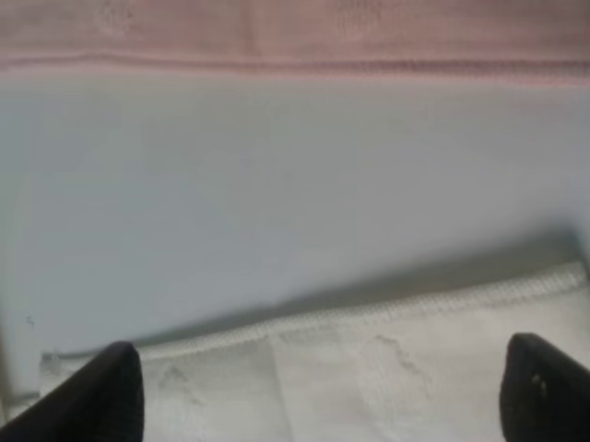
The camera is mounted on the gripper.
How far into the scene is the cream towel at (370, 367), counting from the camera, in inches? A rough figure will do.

8

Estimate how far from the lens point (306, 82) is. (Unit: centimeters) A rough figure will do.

20

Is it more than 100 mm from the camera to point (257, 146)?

yep

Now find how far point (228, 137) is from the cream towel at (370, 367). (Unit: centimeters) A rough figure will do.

10

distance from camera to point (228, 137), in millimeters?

214

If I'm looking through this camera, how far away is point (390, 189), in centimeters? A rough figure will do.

20

